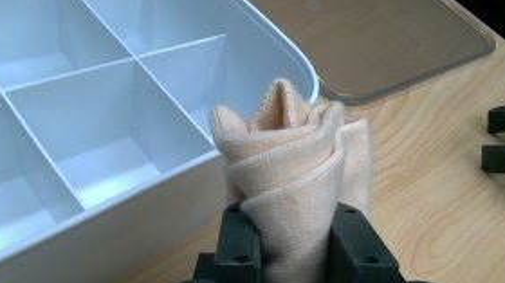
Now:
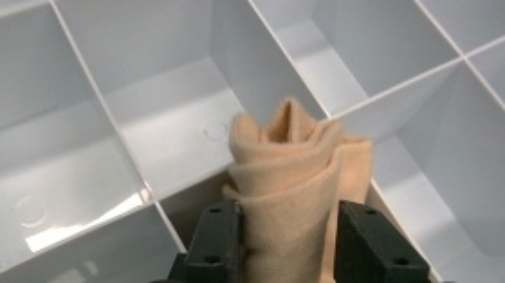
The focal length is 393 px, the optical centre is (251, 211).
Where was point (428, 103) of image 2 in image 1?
[133, 101]
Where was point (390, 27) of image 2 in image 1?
[97, 46]
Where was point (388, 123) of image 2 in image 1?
[100, 117]
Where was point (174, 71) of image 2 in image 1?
out of view
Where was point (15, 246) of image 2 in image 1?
out of view
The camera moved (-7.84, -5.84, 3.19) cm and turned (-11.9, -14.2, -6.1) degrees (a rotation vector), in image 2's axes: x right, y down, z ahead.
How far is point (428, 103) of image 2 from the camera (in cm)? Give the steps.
In image 1: (133, 101)
Lens distortion: small
Corrected for the turn = (133, 101) rotated by (11.9, 14.2, 6.1) degrees = (246, 5)
Disparity in x = 246 - 428 = -182 px
Pixels from centre = 246 - 251 = -5 px
Depth = (focal length * move right - pixels from centre * move ahead) / disparity = (393 * (-7.84) - (-5) * 3.19) / (-182) = (-3081.12 - (-15.95)) / (-182) = -3065.17 / (-182) = 16.8 cm
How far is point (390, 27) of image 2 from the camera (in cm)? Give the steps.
In image 1: (97, 46)
Lens distortion: small
Corrected for the turn = (97, 46) rotated by (11.9, 14.2, 6.1) degrees = (213, -58)
Disparity in x = 213 - 390 = -177 px
Pixels from centre = 213 - 251 = -38 px
Depth = (focal length * move right - pixels from centre * move ahead) / disparity = (393 * (-7.84) - (-38) * 3.19) / (-177) = (-3081.12 - (-121.22)) / (-177) = -2959.9 / (-177) = 16.7 cm
